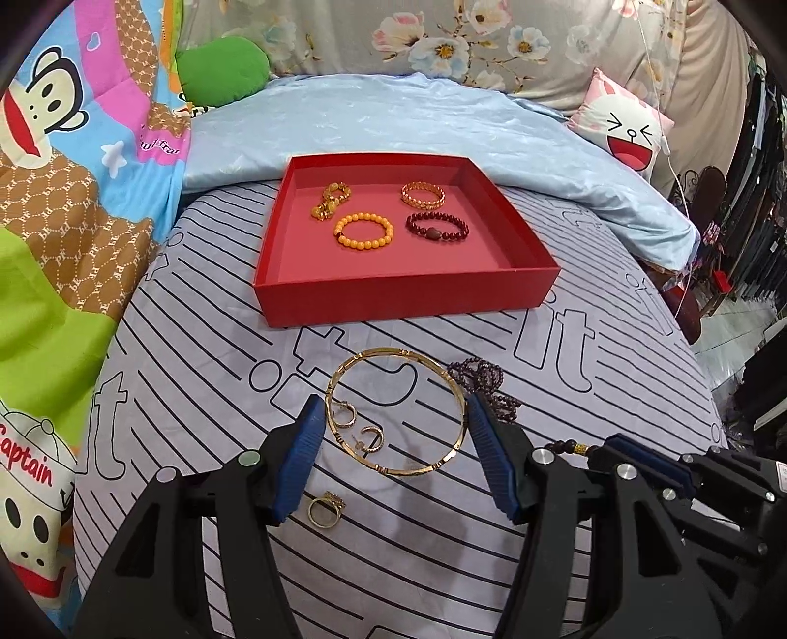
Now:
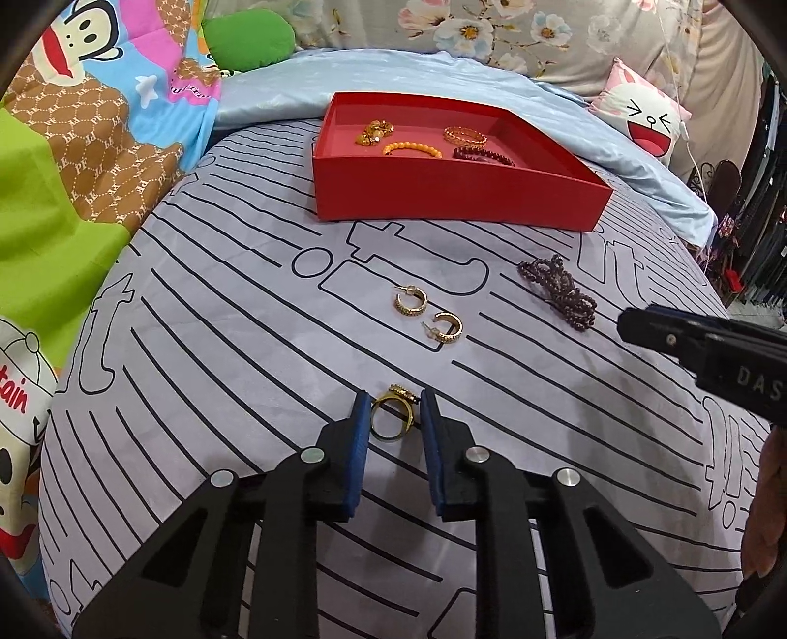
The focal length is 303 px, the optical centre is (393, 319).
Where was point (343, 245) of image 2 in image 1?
[290, 356]
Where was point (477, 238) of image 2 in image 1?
[412, 339]
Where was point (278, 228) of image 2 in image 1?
[237, 335]
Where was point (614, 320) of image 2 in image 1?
[542, 409]
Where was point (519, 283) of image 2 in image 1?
[446, 387]
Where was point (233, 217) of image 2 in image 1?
[199, 319]
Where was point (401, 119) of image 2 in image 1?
[360, 177]
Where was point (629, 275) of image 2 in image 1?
[575, 350]
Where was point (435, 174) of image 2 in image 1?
[366, 289]
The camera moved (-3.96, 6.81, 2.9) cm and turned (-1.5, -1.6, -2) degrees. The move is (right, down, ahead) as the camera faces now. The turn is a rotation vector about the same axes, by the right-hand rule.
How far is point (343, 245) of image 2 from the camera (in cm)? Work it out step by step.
In image 1: (290, 356)
Lens distortion: small
Without the rotation = (290, 356) rotated by (1.5, 1.6, 2) degrees = (299, 344)
Disparity in y = 344 - 245 = 99 px
Pixels from centre = 344 - 319 = 25 px
Depth = (focal length * move down - pixels from centre * move ahead) / disparity = (303 * 6.81 - 25 * 2.9) / 99 = (2063.43 - 72.5) / 99 = 1990.93 / 99 = 20.1 cm
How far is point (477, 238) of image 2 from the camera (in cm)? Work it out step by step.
In image 1: (412, 339)
Lens distortion: small
Without the rotation = (412, 339) rotated by (1.5, 1.6, 2) degrees = (420, 332)
Disparity in y = 332 - 238 = 94 px
Pixels from centre = 332 - 319 = 13 px
Depth = (focal length * move down - pixels from centre * move ahead) / disparity = (303 * 6.81 - 13 * 2.9) / 94 = (2063.43 - 37.7) / 94 = 2025.73 / 94 = 21.6 cm
